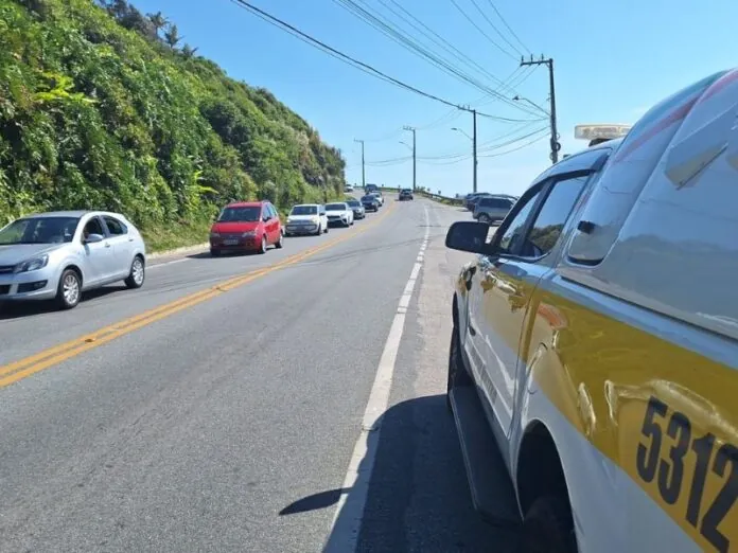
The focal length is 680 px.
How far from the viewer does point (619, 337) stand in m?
1.82

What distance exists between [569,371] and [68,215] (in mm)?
11392

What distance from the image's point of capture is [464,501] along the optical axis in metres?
3.97

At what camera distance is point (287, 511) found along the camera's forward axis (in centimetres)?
383

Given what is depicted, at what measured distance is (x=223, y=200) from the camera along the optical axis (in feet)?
115

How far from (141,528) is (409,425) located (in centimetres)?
231

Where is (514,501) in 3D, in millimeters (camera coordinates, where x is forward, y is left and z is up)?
(2930, -632, -976)

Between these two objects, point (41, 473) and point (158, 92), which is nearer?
point (41, 473)

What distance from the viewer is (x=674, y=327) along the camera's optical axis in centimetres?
159

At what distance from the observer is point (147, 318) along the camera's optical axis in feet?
32.1

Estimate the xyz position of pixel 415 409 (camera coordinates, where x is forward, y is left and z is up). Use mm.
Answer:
(5711, -390, -1124)

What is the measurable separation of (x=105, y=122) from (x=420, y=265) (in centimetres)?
1441

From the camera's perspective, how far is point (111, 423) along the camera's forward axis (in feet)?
17.1

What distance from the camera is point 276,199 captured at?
45.0 metres

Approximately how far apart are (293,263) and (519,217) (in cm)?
1456

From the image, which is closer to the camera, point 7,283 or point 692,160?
point 692,160

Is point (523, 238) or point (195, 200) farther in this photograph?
point (195, 200)

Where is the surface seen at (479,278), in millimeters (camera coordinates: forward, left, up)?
(4539, -744, -11)

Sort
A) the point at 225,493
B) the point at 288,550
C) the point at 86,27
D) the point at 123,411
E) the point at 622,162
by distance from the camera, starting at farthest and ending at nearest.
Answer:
the point at 86,27
the point at 123,411
the point at 225,493
the point at 288,550
the point at 622,162

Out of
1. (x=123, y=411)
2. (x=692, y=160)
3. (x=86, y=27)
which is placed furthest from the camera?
(x=86, y=27)

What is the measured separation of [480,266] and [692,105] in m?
2.64

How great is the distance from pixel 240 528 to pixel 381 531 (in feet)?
2.48

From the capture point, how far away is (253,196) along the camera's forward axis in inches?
1517
